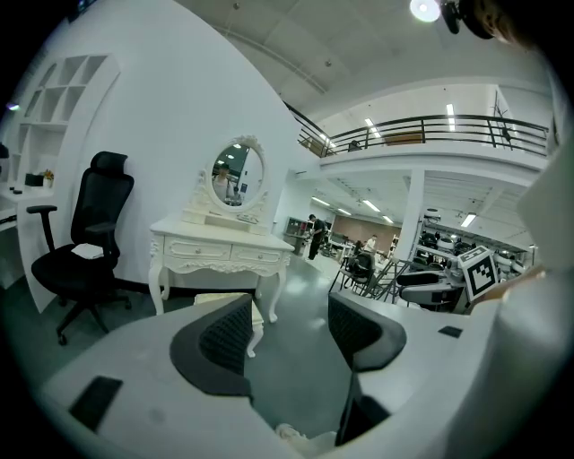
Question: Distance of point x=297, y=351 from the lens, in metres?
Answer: 0.85 m

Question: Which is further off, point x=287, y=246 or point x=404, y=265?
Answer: point x=404, y=265

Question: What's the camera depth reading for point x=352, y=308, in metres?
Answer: 0.07 m

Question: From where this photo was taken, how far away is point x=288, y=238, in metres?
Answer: 4.66 m

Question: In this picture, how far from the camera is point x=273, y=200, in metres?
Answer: 1.34 m

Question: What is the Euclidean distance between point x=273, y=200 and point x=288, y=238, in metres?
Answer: 3.38 m

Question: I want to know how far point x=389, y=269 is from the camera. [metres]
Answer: 1.26 m

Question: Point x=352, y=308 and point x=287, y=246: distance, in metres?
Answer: 1.03 m

